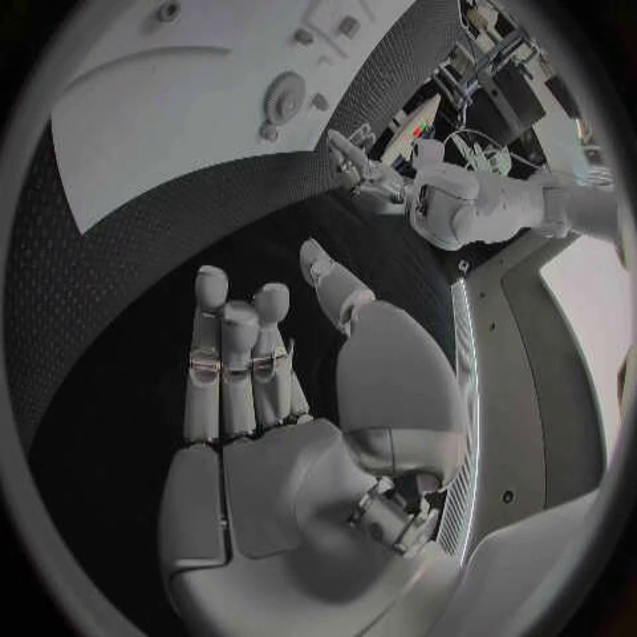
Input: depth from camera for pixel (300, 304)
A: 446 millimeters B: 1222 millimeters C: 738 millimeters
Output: C
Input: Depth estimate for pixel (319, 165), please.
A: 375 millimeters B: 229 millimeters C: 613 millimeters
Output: A
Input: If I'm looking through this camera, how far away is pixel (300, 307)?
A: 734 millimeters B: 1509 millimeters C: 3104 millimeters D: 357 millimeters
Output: A
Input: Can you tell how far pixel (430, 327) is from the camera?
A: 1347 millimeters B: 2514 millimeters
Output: A
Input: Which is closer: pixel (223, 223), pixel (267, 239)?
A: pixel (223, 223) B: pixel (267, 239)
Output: A
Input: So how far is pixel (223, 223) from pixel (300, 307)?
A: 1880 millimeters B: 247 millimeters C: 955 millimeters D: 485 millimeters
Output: D
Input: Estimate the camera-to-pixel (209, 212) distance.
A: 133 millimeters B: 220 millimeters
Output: B
